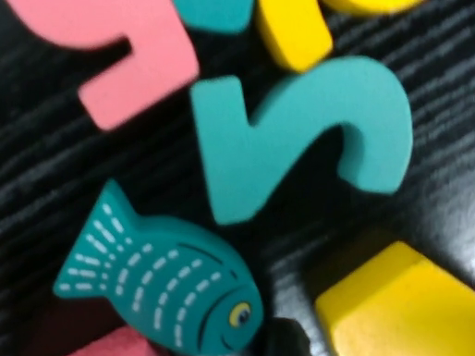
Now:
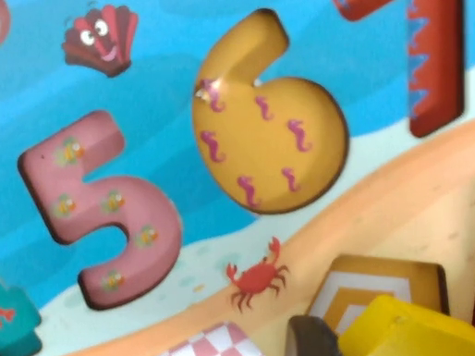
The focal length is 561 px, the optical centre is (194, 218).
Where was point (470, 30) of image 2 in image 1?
out of view
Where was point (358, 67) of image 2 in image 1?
out of view
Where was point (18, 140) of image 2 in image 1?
out of view
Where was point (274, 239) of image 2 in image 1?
out of view
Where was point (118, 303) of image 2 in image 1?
out of view
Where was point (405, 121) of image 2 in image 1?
out of view
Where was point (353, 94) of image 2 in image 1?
out of view
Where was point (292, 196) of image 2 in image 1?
out of view
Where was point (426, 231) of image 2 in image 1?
out of view
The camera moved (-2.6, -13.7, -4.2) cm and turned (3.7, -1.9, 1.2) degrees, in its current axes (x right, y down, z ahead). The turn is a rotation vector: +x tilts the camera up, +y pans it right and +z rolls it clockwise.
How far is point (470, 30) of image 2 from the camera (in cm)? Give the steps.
Match in image 1: out of view, so can't triangulate
Estimated depth ≈ 11.5 cm
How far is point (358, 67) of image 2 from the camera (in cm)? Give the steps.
Match in image 1: out of view, so can't triangulate
Estimated depth ≈ 11.7 cm
